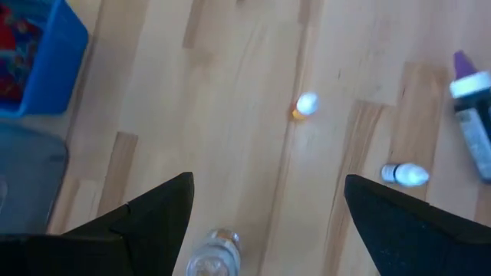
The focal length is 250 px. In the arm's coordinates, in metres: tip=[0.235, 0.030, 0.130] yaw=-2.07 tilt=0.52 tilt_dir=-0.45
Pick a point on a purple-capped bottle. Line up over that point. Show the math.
Purple-capped bottle: at (472, 115)
Going straight down, the gripper lands at: (262, 184)
Gap right in the picture ~ 0.182 m
Gap up in the picture ~ 0.058 m
Picture right, in the arm's axes = (cos(yaw), sin(yaw)) = (cos(-2.07), sin(-2.07)) = (-0.479, -0.878)
Picture up, in the arm's axes = (-sin(yaw), cos(yaw)) = (0.878, -0.479)
Move = gap right * picture right + gap up * picture up = 0.182 * (-0.479, -0.878) + 0.058 * (0.878, -0.479) = (-0.036, -0.188) m
Target = tip + move = (0.235, 0.030) + (-0.036, -0.188) = (0.199, -0.158) m
Distance to move = sqrt((-0.036)**2 + (-0.188)**2) = 0.191 m
Lined up before the move (within 0.02 m)? 0.191 >= 0.02, so no
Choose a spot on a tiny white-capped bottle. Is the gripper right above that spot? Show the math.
Tiny white-capped bottle: at (308, 103)
Going straight down, the gripper lands at: (262, 184)
Gap right in the picture ~ 0.037 m
Gap up in the picture ~ 0.066 m
Picture right, in the arm's axes = (cos(yaw), sin(yaw)) = (cos(-2.07), sin(-2.07)) = (-0.479, -0.878)
Picture up, in the arm's axes = (-sin(yaw), cos(yaw)) = (0.878, -0.479)
Move = gap right * picture right + gap up * picture up = 0.037 * (-0.479, -0.878) + 0.066 * (0.878, -0.479) = (0.040, -0.064) m
Target = tip + move = (0.235, 0.030) + (0.040, -0.064) = (0.275, -0.034) m
Distance to move = sqrt(0.040**2 + (-0.064)**2) = 0.075 m
Lined up (within 0.02 m)? 0.075 >= 0.02, so no
